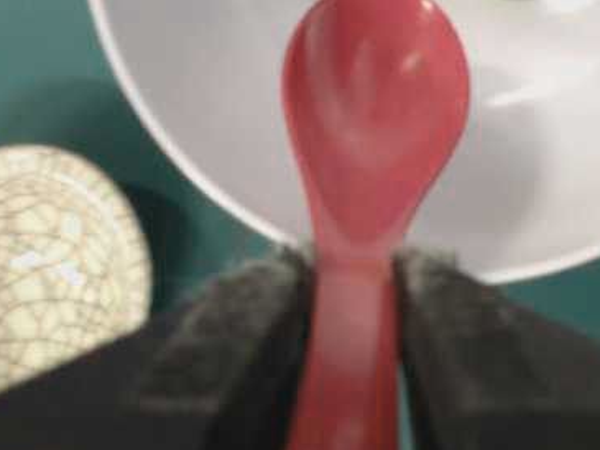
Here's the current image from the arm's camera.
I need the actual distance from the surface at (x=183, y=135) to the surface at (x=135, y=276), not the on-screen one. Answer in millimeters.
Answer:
Somewhere around 55 millimeters.
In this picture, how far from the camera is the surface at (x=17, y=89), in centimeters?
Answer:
Maybe 29.4 centimeters.
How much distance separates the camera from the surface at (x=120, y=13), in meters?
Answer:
It's about 0.226 meters away.
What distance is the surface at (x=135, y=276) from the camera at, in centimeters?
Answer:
Around 26.8 centimeters.
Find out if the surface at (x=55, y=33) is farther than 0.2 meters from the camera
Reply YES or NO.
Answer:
YES.
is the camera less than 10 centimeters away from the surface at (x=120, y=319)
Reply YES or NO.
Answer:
NO.
